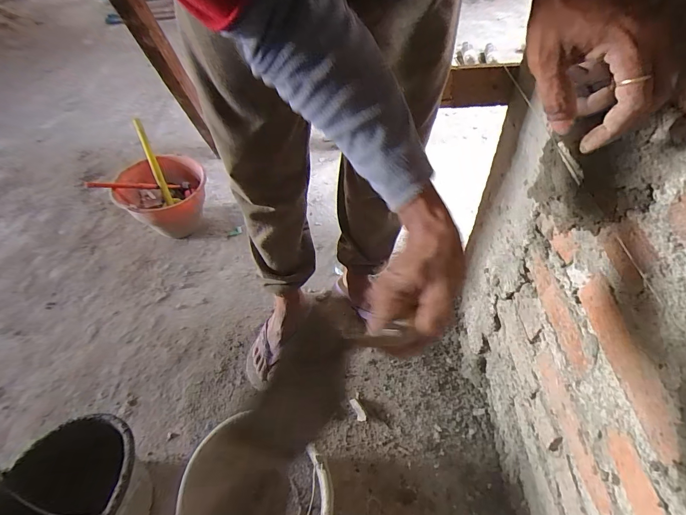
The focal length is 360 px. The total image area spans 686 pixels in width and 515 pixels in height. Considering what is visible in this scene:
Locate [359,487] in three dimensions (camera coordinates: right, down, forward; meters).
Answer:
(0.032, 0.436, 0.678)

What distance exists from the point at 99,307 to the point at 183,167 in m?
0.48

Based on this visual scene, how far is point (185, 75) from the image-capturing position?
104.4 cm

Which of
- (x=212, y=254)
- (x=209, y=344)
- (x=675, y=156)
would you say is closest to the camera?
(x=675, y=156)

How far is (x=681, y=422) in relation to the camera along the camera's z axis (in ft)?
1.01

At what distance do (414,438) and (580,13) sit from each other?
0.72m

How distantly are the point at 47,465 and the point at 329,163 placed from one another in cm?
108.4

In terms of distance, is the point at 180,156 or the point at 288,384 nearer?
the point at 288,384

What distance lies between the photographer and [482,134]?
4.569 feet

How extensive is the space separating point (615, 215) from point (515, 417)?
432 mm

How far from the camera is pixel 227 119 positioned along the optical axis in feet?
1.76

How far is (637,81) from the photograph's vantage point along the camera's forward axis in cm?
25.1

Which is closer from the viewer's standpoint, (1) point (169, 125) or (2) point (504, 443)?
(2) point (504, 443)

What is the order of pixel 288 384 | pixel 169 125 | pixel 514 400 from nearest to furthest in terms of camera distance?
pixel 514 400 → pixel 288 384 → pixel 169 125

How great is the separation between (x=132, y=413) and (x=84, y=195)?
3.083ft

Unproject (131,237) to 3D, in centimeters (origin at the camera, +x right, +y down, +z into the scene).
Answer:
(-68.5, -6.5, 115.8)

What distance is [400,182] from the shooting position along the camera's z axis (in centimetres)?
32.4

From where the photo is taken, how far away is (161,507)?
66.7 centimetres

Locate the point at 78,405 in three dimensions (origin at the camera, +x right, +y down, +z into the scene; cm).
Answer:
(-61.5, 34.3, 83.1)

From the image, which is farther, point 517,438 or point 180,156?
point 180,156

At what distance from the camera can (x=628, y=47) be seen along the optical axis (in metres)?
0.24

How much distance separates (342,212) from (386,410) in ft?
1.43

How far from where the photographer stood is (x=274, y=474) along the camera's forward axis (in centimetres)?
65.4
